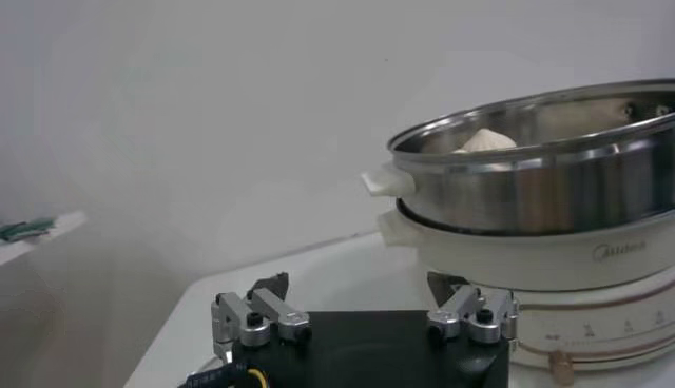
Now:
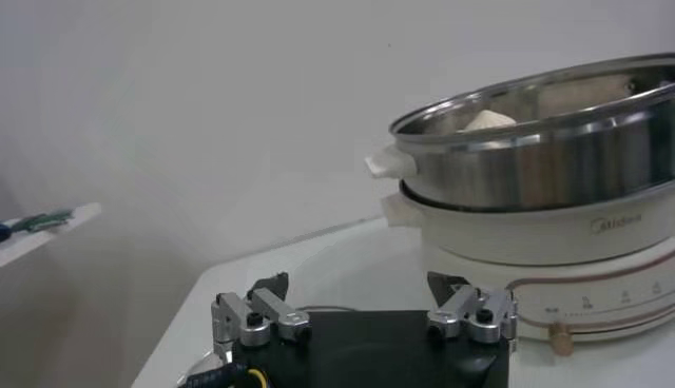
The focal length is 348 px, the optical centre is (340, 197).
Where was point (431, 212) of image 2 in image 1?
[429, 233]
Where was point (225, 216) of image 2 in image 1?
[216, 228]
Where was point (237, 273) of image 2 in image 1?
[226, 285]
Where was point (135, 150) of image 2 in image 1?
[126, 158]
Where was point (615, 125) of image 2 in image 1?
[617, 152]
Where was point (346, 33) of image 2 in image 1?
[344, 47]
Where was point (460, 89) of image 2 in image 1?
[457, 106]
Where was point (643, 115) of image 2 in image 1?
[646, 143]
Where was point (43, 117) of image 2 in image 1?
[31, 122]
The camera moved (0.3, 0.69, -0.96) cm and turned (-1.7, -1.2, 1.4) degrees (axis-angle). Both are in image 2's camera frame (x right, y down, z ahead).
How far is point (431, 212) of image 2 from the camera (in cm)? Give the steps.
Match in image 1: (429, 233)
Lens distortion: small
Without the rotation = (429, 233) rotated by (1.7, 1.2, -1.4) degrees = (437, 220)
Disparity in y = 220 − 212 = 8 px, too small to triangulate
Depth ≈ 33.7 cm
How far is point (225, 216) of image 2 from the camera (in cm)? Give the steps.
Match in image 1: (216, 228)
Lens distortion: small
Without the rotation = (216, 228) rotated by (1.7, 1.2, -1.4) degrees = (225, 220)
Disparity in y = 220 − 216 = 4 px, too small to triangulate
Depth ≈ 71.1 cm
